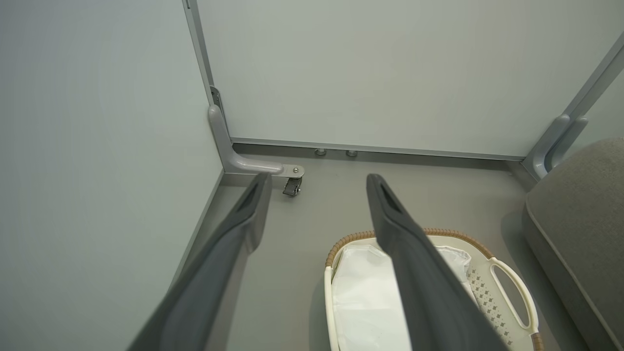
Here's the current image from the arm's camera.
2 metres — is the point at (323,180) closer than that to the camera? (yes/no)
Answer: yes
What is the range offset of the point at (340,139) behind the basket at pixel (507,287)?
Answer: approximately 0.321 metres
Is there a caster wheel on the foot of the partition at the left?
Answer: Yes, the foot of the left-hand partition has a small dark caster wheel.
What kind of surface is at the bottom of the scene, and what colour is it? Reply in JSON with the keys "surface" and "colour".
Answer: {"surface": "floor", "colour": "grey"}
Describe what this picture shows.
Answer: Two dark gripper fingers reach over a grey floor towards a cream basket holding something white, with pale partition panels around it and a grey upholstered piece at the right.
